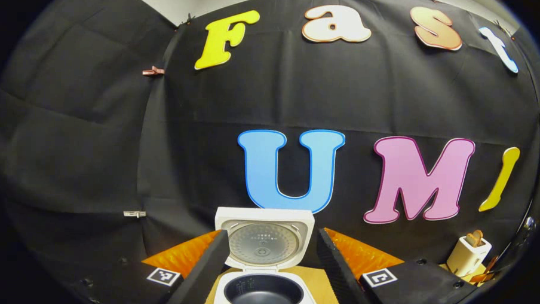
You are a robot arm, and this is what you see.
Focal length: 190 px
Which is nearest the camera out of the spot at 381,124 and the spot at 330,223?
the spot at 381,124

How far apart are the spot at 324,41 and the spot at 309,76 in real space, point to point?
roughly 156 millimeters

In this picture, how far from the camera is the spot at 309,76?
roughly 532 millimeters

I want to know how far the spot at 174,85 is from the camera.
roughly 755 millimeters

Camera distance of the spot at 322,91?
roughly 520 millimeters

